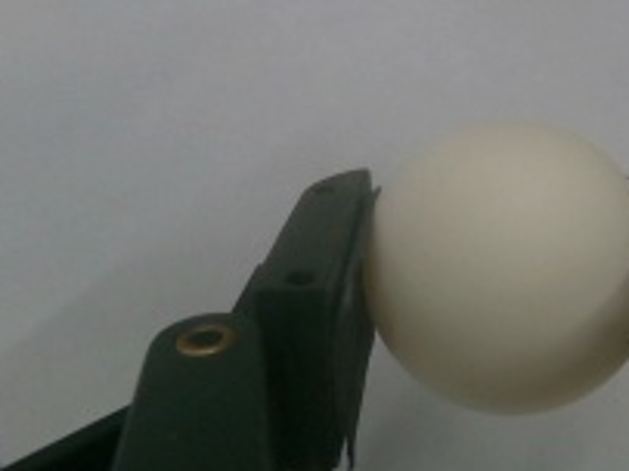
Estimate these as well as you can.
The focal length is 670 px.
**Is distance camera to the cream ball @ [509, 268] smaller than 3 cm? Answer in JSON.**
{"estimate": false}

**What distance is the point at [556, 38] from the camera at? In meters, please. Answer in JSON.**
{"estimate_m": 0.200}

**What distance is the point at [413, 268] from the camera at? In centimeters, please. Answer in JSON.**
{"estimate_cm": 7.3}

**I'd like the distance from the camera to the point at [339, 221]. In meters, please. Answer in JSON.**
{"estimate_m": 0.078}

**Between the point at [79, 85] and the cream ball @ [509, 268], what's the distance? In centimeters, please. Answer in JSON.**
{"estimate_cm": 13.8}

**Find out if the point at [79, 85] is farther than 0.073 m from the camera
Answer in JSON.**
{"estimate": true}

